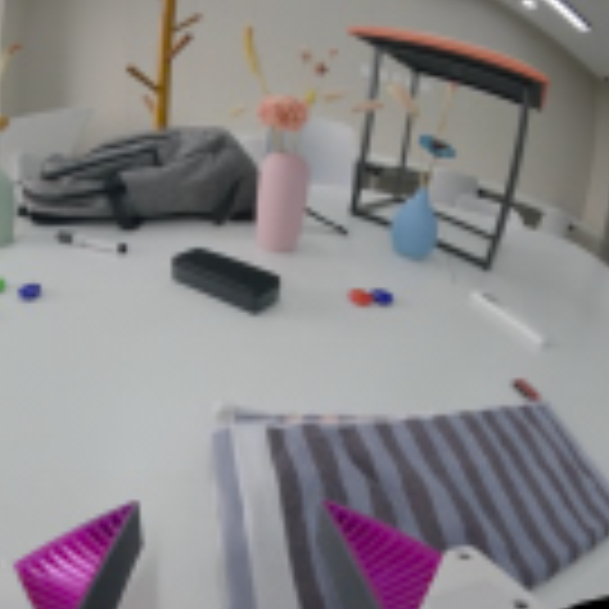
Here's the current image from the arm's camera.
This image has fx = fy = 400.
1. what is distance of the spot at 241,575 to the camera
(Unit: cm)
around 16.8 centimetres
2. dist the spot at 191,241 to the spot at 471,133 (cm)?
around 302.2 centimetres
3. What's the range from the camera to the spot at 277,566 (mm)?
around 178 millimetres
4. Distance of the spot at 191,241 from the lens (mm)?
around 606 millimetres
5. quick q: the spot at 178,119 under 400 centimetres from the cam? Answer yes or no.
yes
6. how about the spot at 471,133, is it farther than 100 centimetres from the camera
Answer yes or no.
yes
